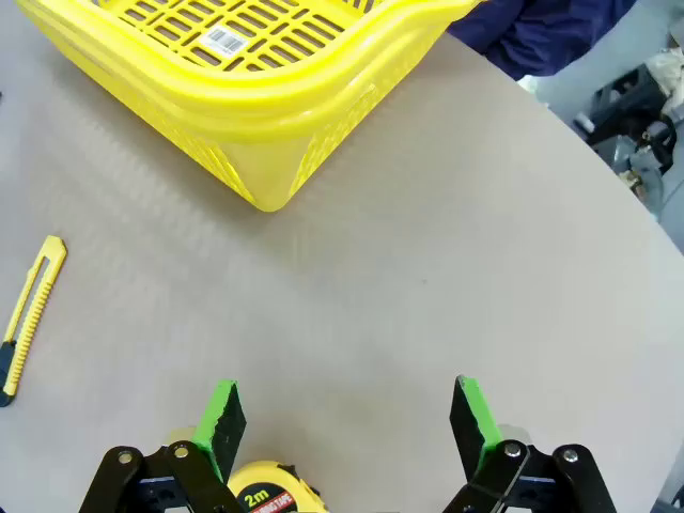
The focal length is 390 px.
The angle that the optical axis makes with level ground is 76°.
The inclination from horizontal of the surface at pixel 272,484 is 6°.
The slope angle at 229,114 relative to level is 87°.
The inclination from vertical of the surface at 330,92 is 11°.
